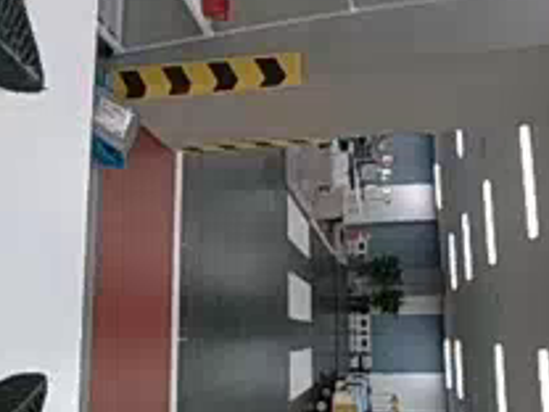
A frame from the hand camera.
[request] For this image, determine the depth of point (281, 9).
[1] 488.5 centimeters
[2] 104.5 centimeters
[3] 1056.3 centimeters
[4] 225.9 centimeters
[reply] 4
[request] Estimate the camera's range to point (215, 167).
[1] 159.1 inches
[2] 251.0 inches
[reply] 1
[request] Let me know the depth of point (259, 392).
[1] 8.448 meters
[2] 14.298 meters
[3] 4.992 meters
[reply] 3
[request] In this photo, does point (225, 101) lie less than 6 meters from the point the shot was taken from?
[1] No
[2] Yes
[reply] 2
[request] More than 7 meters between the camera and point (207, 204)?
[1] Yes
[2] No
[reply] 2
